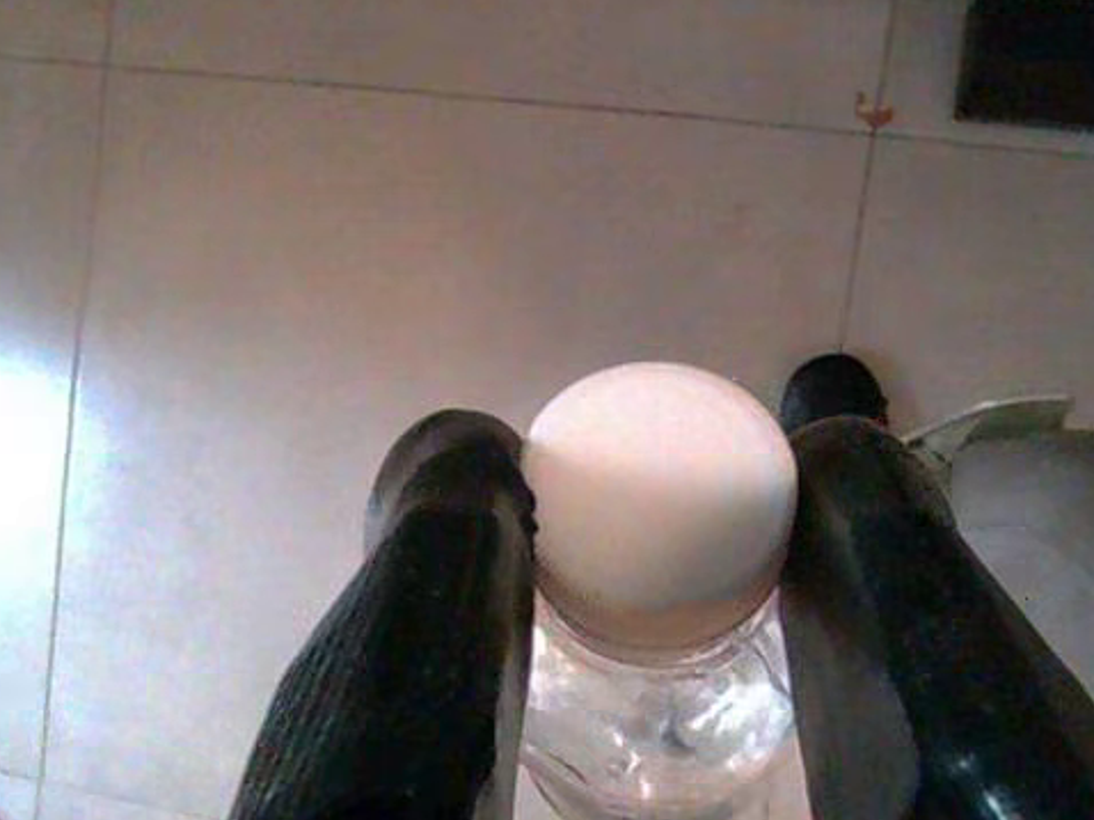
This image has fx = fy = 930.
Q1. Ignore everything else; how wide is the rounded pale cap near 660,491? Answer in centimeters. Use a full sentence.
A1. The real-world width of the rounded pale cap near 660,491 is close to 2.4 cm.

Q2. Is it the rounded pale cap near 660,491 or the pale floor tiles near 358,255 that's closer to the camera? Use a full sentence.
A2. When the rounded pale cap near 660,491 and the pale floor tiles near 358,255 are compared by distance to the camera, the closer is the rounded pale cap.

